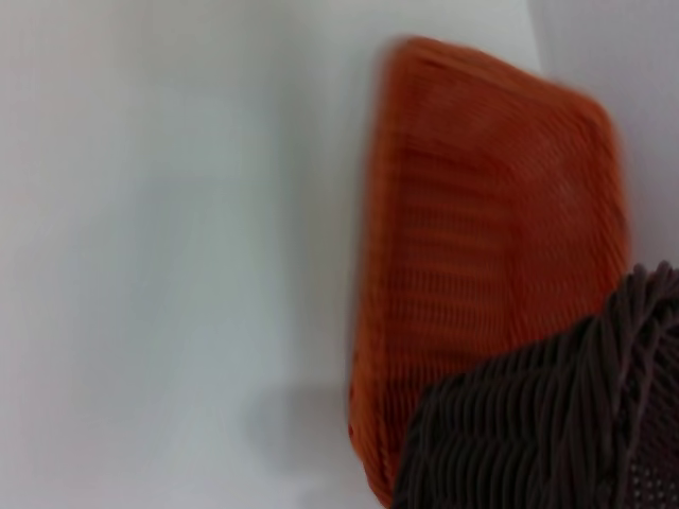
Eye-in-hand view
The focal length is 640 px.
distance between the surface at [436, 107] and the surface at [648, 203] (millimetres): 212
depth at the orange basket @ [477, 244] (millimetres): 510
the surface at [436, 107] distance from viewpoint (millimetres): 473
